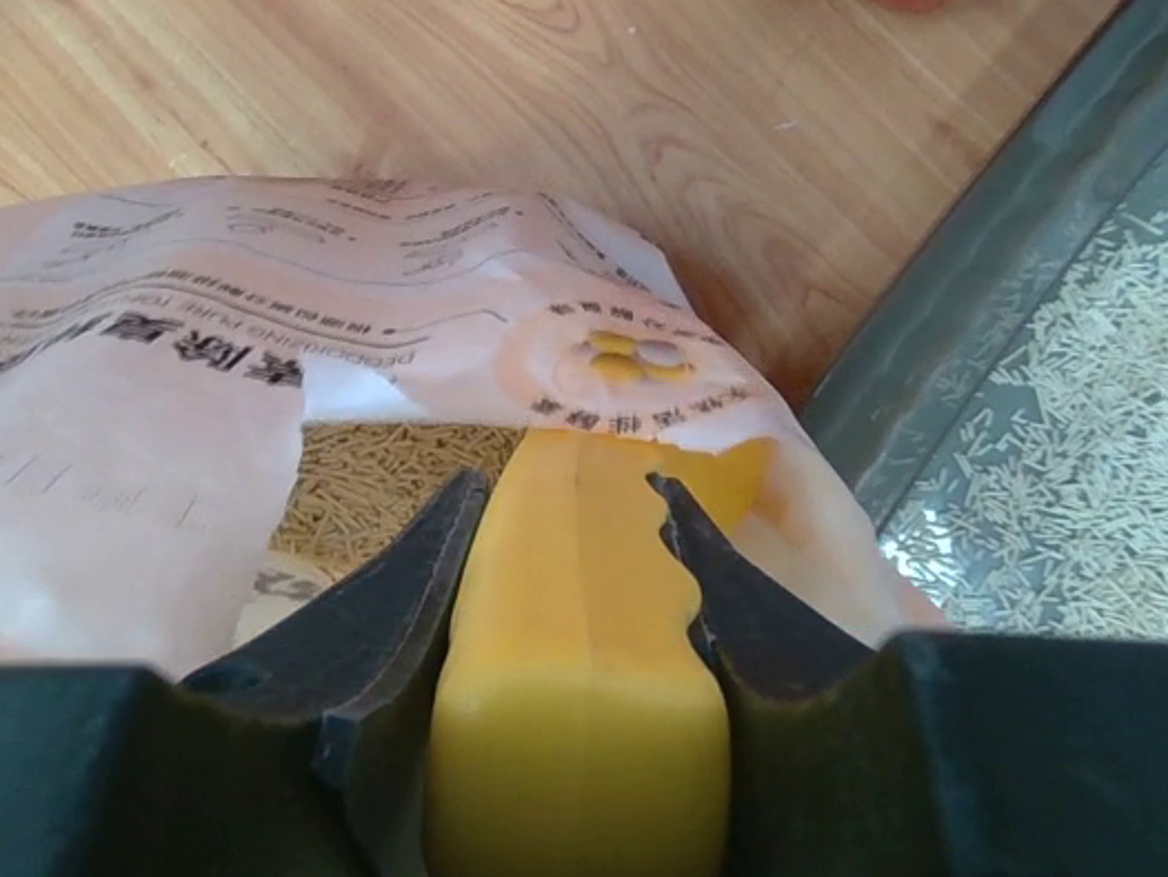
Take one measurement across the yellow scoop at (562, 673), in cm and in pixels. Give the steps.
True size: about 2.2 cm
Edge pixels: (448, 660), (721, 693)
Size in pixels = sqrt((721 - 448)^2 + (693 - 660)^2) = 275 px
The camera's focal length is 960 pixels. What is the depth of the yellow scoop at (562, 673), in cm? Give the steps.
Distance from the camera = focal length * true size / size in pixels = 960 * 2.2 / 275 = 7.7 cm
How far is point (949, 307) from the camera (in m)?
0.238
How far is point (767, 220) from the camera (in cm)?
33.0
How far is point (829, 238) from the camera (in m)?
0.326
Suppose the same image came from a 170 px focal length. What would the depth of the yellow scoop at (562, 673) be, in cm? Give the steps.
Distance from the camera = focal length * true size / size in pixels = 170 * 2.2 / 275 = 1.4 cm
